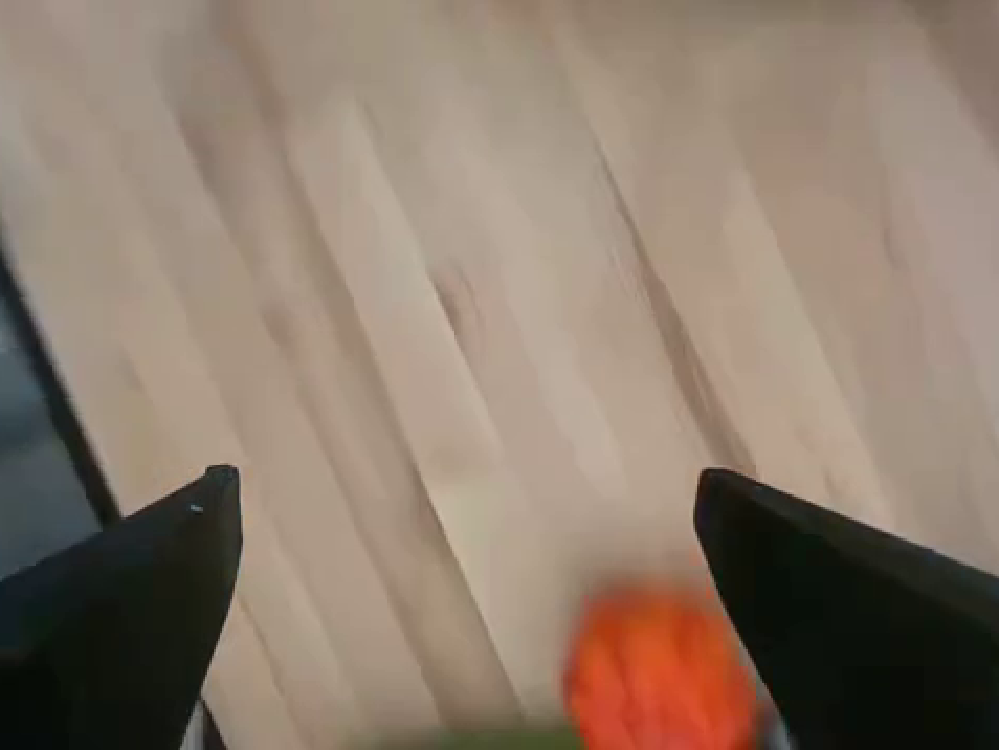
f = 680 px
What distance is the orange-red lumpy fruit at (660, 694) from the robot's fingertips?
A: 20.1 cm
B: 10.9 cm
A
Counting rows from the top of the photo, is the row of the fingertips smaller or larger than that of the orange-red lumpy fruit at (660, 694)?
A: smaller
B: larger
A
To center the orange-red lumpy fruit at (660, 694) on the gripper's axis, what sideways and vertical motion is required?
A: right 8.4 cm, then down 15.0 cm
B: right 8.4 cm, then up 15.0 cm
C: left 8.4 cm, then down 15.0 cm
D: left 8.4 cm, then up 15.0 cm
A
